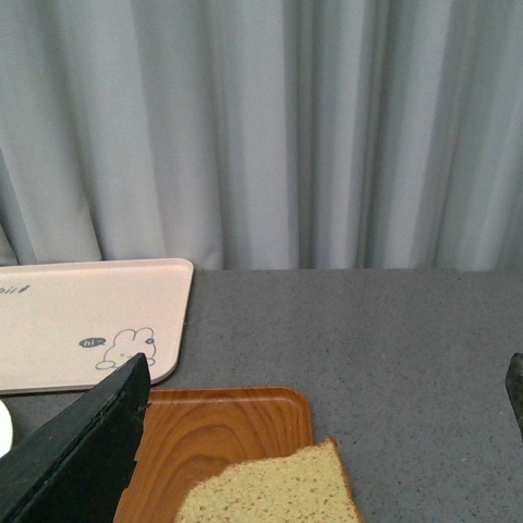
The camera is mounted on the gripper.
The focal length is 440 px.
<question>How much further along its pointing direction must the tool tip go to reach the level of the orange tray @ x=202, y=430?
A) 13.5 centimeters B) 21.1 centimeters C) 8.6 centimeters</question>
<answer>B) 21.1 centimeters</answer>
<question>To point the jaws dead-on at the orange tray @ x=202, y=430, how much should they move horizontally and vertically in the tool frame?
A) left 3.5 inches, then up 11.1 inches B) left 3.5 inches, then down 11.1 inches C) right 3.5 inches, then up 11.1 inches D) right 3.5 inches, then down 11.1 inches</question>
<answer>B) left 3.5 inches, then down 11.1 inches</answer>
